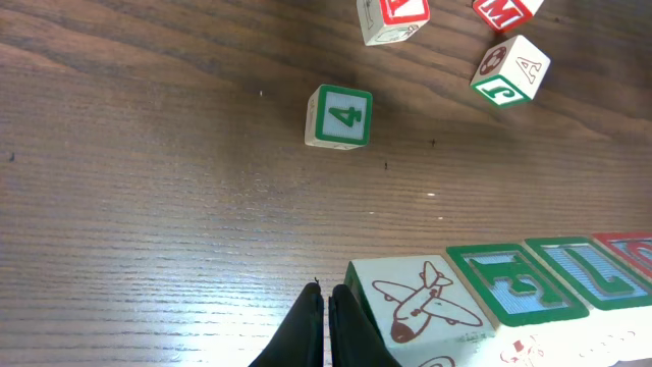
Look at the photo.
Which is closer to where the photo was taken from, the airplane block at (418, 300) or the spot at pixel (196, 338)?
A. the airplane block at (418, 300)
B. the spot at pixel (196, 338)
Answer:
A. the airplane block at (418, 300)
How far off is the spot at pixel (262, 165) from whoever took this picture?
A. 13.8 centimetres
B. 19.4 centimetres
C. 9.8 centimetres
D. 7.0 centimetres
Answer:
B. 19.4 centimetres
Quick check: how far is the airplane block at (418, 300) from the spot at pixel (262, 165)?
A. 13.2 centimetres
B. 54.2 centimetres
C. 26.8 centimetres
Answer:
A. 13.2 centimetres
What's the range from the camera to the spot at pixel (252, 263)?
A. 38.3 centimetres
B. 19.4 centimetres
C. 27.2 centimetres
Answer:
B. 19.4 centimetres
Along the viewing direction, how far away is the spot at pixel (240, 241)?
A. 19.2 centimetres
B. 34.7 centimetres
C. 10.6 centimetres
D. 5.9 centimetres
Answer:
A. 19.2 centimetres
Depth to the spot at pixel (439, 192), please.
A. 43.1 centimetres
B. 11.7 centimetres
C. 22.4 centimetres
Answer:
C. 22.4 centimetres
